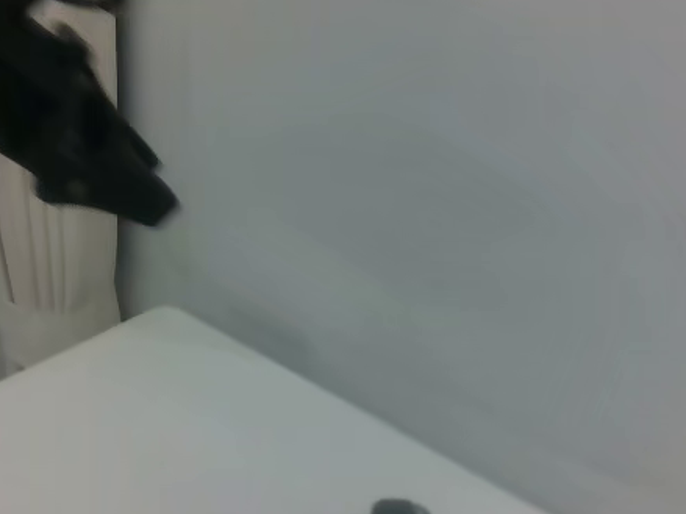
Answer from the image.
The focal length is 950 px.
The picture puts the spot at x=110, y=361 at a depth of 1.107 meters.
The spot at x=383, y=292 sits 1.091 meters from the camera.
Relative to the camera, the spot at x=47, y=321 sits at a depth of 1.326 meters.
